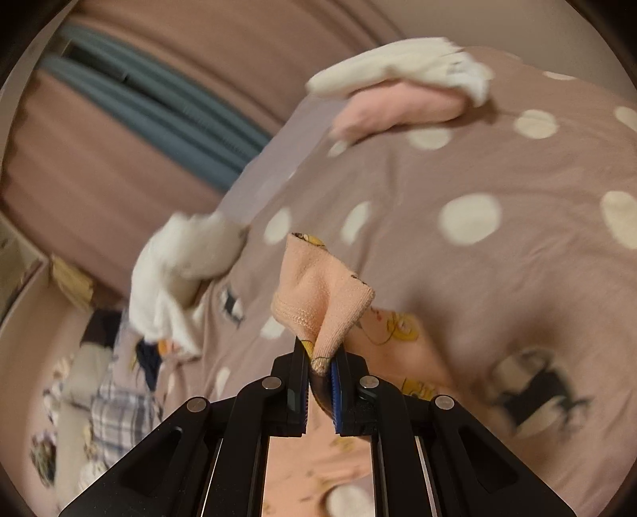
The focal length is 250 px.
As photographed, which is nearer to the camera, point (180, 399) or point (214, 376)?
point (214, 376)

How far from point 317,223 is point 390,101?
0.760 ft

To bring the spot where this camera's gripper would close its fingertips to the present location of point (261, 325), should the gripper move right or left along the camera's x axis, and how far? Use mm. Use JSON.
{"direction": "left", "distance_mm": 97}

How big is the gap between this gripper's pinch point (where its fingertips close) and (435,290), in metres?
0.15

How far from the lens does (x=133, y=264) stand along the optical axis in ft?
3.91

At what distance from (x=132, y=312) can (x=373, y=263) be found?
771 millimetres

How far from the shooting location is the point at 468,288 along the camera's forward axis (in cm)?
19.4

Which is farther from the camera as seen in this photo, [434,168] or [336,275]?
[434,168]

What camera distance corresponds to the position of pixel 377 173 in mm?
344

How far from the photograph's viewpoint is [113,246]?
1.08 meters

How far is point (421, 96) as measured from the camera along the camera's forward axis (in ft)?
0.87

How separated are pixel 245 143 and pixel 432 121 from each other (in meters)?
0.93

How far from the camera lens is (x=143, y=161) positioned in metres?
0.89

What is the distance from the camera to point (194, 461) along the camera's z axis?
43mm

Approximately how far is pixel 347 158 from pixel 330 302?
348 millimetres

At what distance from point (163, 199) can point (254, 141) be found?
0.56 metres

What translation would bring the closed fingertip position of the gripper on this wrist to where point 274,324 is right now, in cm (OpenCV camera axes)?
(-7.1, 4.5, 24.8)

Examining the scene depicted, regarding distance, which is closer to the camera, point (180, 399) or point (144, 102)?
point (180, 399)

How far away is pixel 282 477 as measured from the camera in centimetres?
21.5

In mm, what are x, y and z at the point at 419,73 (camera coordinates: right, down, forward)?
(139, -274, 232)

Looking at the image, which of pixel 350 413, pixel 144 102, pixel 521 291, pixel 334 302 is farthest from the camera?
pixel 144 102

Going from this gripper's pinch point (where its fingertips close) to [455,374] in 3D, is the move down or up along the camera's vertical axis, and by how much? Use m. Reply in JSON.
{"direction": "down", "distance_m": 0.047}

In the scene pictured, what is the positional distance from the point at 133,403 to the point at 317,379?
3.578ft

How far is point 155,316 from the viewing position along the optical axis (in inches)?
20.64

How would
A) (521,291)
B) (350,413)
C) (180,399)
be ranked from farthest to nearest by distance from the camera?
(180,399) → (521,291) → (350,413)

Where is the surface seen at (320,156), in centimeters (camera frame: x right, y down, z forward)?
(0.5, -22.9, 44.8)

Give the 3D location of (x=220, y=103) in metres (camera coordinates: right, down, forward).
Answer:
(-0.432, -0.746, 0.832)
